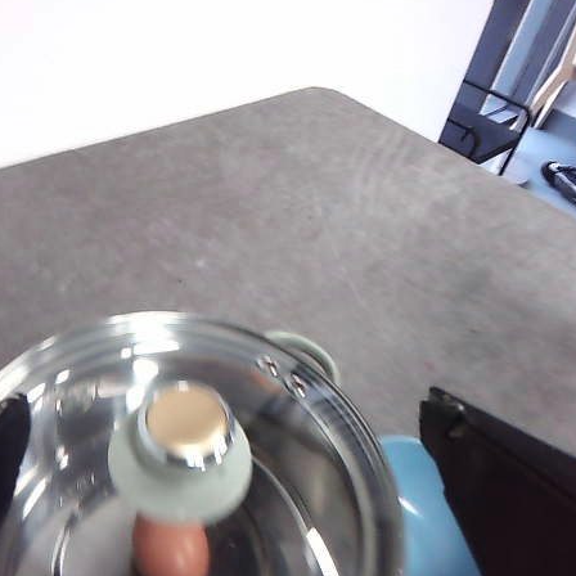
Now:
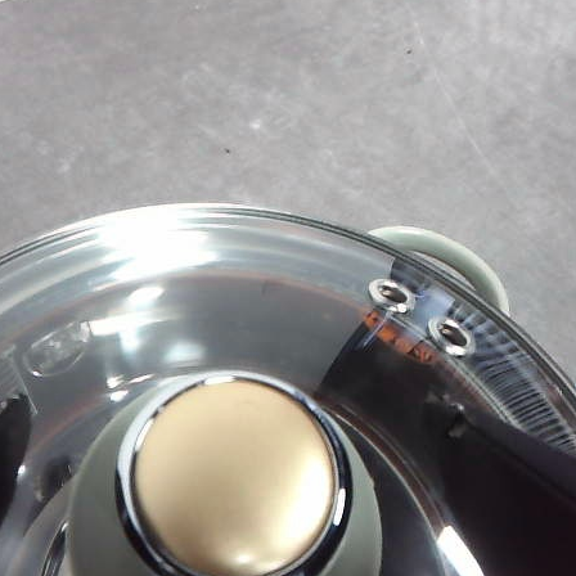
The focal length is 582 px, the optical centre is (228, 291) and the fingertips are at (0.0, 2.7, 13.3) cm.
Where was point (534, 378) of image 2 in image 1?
[344, 414]
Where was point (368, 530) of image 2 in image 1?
[243, 453]
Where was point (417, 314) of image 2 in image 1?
[280, 374]
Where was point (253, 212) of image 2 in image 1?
[197, 320]
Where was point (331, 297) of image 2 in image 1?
[239, 368]
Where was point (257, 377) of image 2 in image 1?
[200, 389]
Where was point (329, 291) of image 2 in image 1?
[239, 364]
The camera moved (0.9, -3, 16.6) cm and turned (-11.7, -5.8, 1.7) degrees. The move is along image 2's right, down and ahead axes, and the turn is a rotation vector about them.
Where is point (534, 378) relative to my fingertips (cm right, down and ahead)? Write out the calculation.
In image 1: (344, 414)
Lens distortion: small
Without the rotation = (344, 414) rotated by (11.7, 5.8, -1.7) degrees = (406, 290)
Disparity in x = 406 - 534 = -128 px
Pixels from centre = 406 - 228 = 178 px
Depth = (focal length * move right - pixels from centre * move ahead) / disparity = (582 * 0.9 - 178 * 16.6) / (-128) = (523.8 - 2954.8) / (-128) = -2431 / (-128) = 19.0 cm
Right of the camera = (x - centre x) * depth / focal length = (534 - 228) * 19.0 / 582 = 10.0 cm
Down from the camera = (y - centre y) * depth / focal length = (378 - 291) * 19.0 / 582 = 2.8 cm
From the fingertips = (right, down, depth) - fingertips = (10.0, 2.8, 19.0) - (0.0, 2.7, 13.3) = (10.0, 0.1, 5.7) cm
Between the fingers? no
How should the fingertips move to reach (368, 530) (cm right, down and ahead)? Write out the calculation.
In image 1: (243, 453)
Lens distortion: small
Without the rotation = (243, 453) rotated by (11.7, 5.8, -1.7) degrees = (304, 330)
Disparity in y = 330 - 530 = -200 px
Pixels from centre = 330 - 291 = 39 px
Depth = (focal length * move down - pixels from centre * move ahead) / disparity = (582 * (-3) - 39 * 16.6) / (-200) = (-1746 - 647.4) / (-200) = -2393.4 / (-200) = 12.0 cm
Right of the camera = (x - centre x) * depth / focal length = (368 - 228) * 12.0 / 582 = 2.9 cm
Down from the camera = (y - centre y) * depth / focal length = (530 - 291) * 12.0 / 582 = 4.9 cm
From the fingertips = (right, down, depth) - fingertips = (2.9, 4.9, 12.0) - (0.0, 2.7, 13.3) = (2.9, 2.2, -1.3) cm
Between the fingers? maybe
